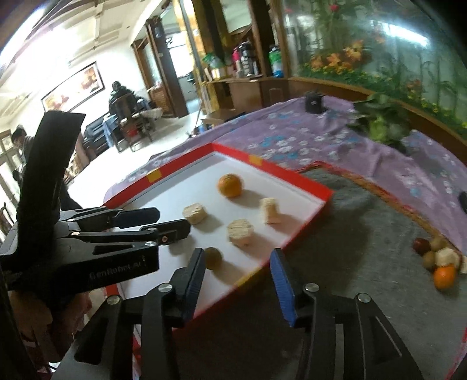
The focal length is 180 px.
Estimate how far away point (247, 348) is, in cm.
12.1
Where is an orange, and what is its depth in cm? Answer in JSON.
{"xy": [229, 185], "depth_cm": 23.2}
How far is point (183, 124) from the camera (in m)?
2.938
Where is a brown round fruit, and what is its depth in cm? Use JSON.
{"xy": [213, 253], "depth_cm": 16.5}
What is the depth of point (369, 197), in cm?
19.9
